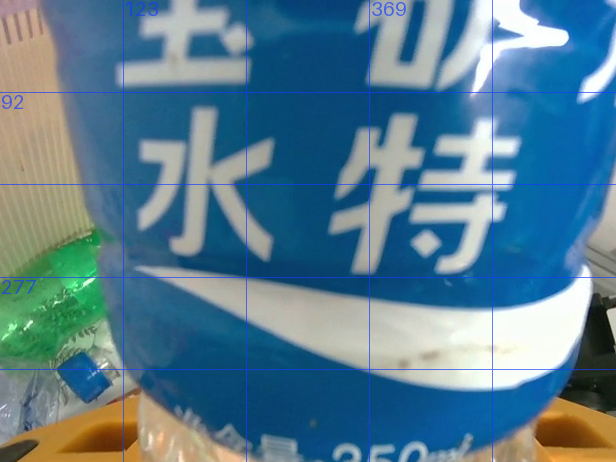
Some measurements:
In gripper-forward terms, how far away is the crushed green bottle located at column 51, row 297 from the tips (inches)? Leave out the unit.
6.2
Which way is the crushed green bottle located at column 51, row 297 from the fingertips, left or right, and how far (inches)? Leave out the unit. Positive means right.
-7.4
